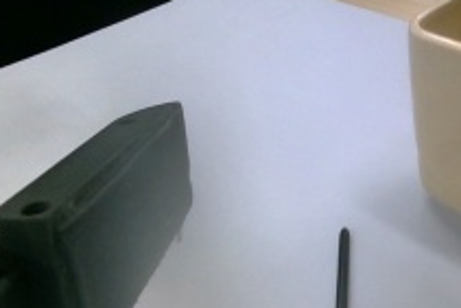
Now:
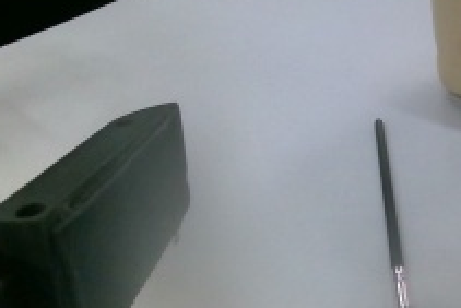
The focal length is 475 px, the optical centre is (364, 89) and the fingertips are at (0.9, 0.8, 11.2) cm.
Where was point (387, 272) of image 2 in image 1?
out of view
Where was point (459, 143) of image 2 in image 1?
[437, 272]
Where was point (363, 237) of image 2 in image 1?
out of view
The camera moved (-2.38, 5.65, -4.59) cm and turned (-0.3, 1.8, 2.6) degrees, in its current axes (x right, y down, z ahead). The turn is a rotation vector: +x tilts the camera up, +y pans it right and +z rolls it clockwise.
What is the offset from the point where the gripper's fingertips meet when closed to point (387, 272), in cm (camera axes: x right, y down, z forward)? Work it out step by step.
Same point in image 1: out of view, so can't triangulate
Estimated depth: about 21.6 cm
Right of the camera = (x - centre x) * depth / focal length = (387 - 364) * 21.6 / 475 = 1.0 cm
Down from the camera = (y - centre y) * depth / focal length = (272 - 89) * 21.6 / 475 = 8.3 cm
From the fingertips = (right, down, depth) - fingertips = (1.0, 8.3, 21.6) - (0.9, 0.8, 11.2) = (0.1, 7.5, 10.4) cm
Is that point where the fingertips would close? no
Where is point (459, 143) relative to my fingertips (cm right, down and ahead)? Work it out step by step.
Same point in image 1: (437, 272)
Lens distortion: small
Corrected for the turn = (437, 272) rotated by (0.3, -1.8, -2.6) degrees = (430, 265)
Shift in y = 265 - 143 = 122 px
Pixels from centre = 265 - 89 = 176 px
Depth = (focal length * move down - pixels from centre * move ahead) / shift = (475 * 5.65 - 176 * (-4.59)) / 122 = (2683.75 - (-807.84)) / 122 = 3491.59 / 122 = 28.6 cm
Right of the camera = (x - centre x) * depth / focal length = (459 - 364) * 28.6 / 475 = 5.7 cm
Down from the camera = (y - centre y) * depth / focal length = (143 - 89) * 28.6 / 475 = 3.3 cm
From the fingertips = (right, down, depth) - fingertips = (5.7, 3.3, 28.6) - (0.9, 0.8, 11.2) = (4.8, 2.5, 17.4) cm
Is that point where the fingertips would close? no
